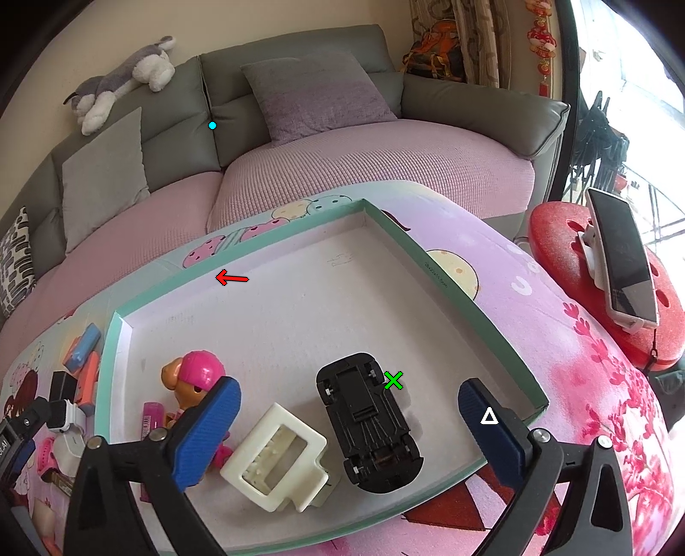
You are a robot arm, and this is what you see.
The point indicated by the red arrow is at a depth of 9 inches.
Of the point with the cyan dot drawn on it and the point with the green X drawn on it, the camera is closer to the point with the green X drawn on it.
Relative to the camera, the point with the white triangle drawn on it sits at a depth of 3 inches.
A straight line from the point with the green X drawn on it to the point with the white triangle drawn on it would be 3 inches long.
